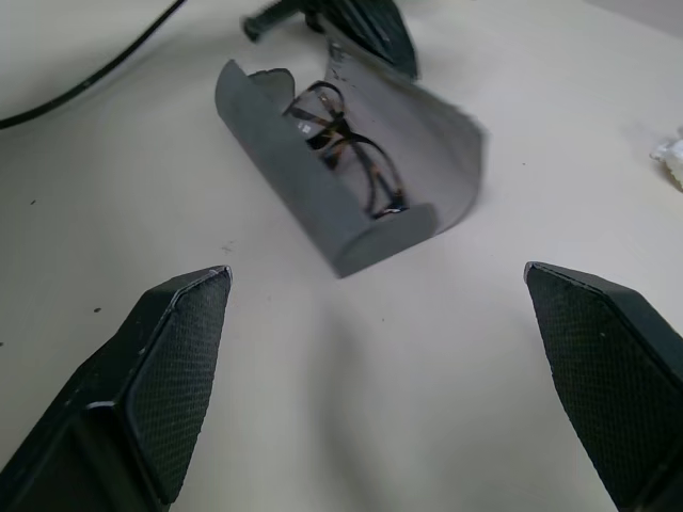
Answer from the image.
How far does pixel (369, 18) lie from the point of view of this shot? Report lengths in centimetres.
Roughly 24.4 cm from the viewpoint.
Pixel (276, 163) is how far from the camera? Report lengths in centimetres.
20.5 cm.
Does pixel (80, 89) appear closer to the camera than pixel (162, 435) in this picture?
nope
What distance separates pixel (630, 466) from the camera? Report lengths in centimetres.
6.4 cm or so.
